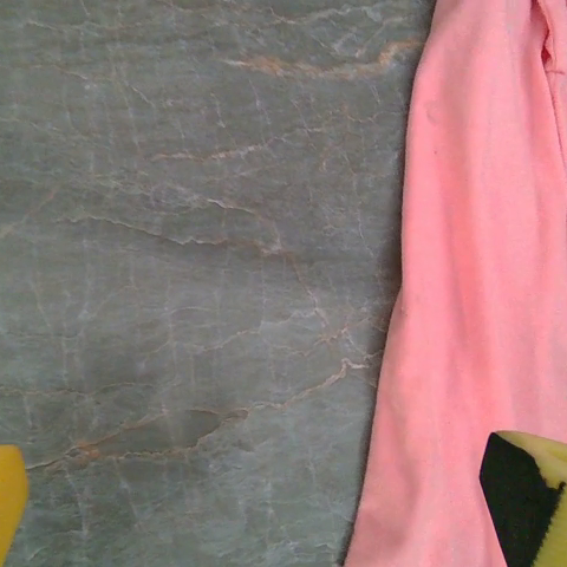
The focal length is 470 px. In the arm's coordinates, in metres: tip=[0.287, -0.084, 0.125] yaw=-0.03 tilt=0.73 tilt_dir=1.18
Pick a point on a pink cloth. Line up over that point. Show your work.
Pink cloth: pixel (509, 333)
Spot straight below the gripper: (175, 420)
Error right in the picture ≈ 0.178 m
Error up in the picture ≈ 0.040 m
Picture right, in the arm's axes = (cos(yaw), sin(yaw)) = (cos(-0.03), sin(-0.03)) = (1.000, -0.030)
Picture up, in the arm's axes = (-sin(yaw), cos(yaw)) = (0.030, 1.000)
Move = error right · picture right + error up · picture up = 0.178 · (1.000, -0.030) + 0.040 · (0.030, 1.000) = (0.179, 0.035) m
Target = tip + move = (0.287, -0.084) + (0.179, 0.035) = (0.466, -0.049) m
Distance to move = √(0.179² + 0.035²) = 0.182 m
Lined up before the move (within 0.02 m)? 0.182 ≥ 0.02, so no
